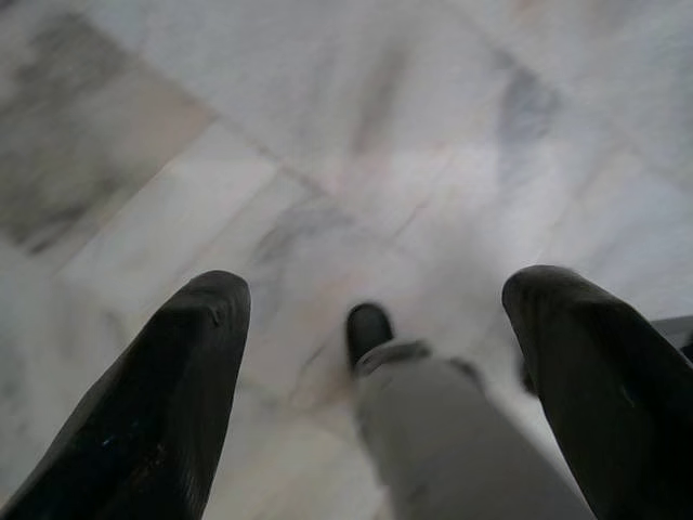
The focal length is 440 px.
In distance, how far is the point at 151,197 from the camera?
0.62 m

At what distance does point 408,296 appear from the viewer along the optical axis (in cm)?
64.3

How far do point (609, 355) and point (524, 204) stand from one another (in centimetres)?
63.1

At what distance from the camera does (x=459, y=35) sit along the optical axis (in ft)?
2.07

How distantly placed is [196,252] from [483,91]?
0.47m

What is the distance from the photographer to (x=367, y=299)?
2.102ft

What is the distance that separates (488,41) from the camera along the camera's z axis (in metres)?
0.63

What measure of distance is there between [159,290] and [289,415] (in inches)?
10.19

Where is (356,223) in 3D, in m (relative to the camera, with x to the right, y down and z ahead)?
(0.007, -0.051, 0.635)

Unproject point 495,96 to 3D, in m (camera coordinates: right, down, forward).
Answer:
(0.208, -0.234, 0.639)

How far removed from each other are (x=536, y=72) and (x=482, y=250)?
0.27 m

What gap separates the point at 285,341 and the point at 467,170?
36.1cm

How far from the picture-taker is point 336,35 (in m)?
0.62

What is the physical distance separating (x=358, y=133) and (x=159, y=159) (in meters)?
0.28

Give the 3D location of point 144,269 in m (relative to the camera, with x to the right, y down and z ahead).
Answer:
(-0.293, 0.014, 0.625)

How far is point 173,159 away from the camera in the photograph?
61.7cm

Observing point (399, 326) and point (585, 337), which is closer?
point (585, 337)

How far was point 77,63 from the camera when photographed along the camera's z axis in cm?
60.6

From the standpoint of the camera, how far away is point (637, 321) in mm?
70

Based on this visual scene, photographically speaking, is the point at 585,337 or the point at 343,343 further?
the point at 343,343
